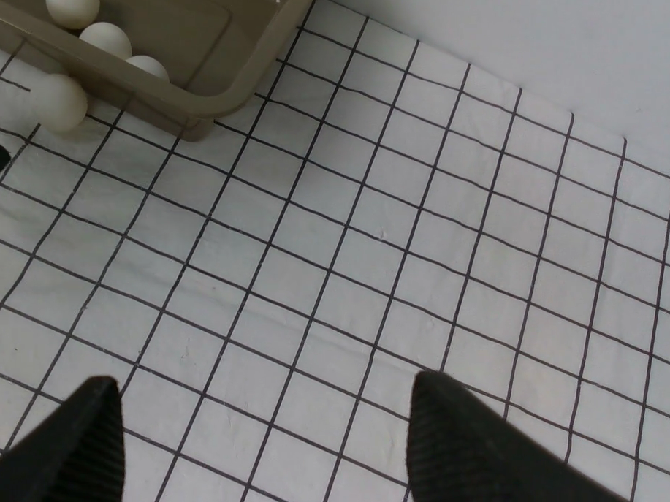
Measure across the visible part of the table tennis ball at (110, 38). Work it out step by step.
Physical span ≈ 3.5 cm
Opposite edges: (86, 27), (131, 48)
Span in the image = sqrt((131 - 86)^2 + (48 - 27)^2) = 50 px
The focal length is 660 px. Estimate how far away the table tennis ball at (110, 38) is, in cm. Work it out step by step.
Depth = focal length * physical span / span in the image = 660 * 3.5 / 50 = 46.2 cm
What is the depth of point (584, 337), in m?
0.477
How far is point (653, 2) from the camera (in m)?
0.456
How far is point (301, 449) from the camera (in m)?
0.420
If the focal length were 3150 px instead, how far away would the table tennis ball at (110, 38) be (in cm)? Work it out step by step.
Depth = focal length * physical span / span in the image = 3150 * 3.5 / 50 = 220.5 cm
